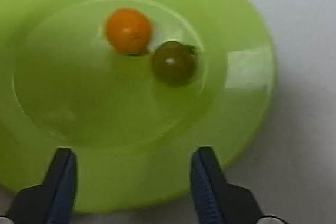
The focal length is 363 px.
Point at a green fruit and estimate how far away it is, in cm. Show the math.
Location: (174, 63)
Endpoints: (174, 40), (174, 87)
Size in the image = 87 - 40 = 47 px
True size ≈ 2.9 cm
Depth = focal length * true size / size in the image = 363 * 2.9 / 47 = 22.4 cm
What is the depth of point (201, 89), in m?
0.223
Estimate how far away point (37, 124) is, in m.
0.216
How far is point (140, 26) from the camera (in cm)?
23.7
